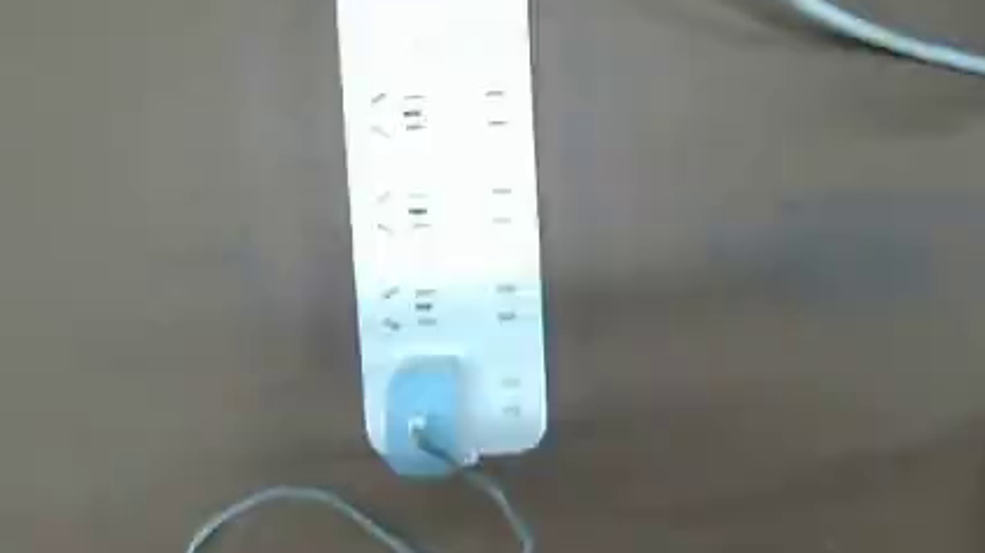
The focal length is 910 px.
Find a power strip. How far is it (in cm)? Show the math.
Pixel: (437, 206)
Edge pixels: (351, 225), (537, 213)
Span in pixels = sqrt((537 - 351)**2 + (225 - 213)**2) = 186 px
True span ~ 7.9 cm
Distance from the camera = focal length * true span / span in pixels = 910 * 7.9 / 186 = 38.7 cm
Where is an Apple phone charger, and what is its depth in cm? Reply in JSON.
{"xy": [428, 416], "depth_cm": 37.5}
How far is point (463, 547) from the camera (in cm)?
42.5
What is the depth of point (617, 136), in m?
0.403
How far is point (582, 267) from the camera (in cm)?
41.0
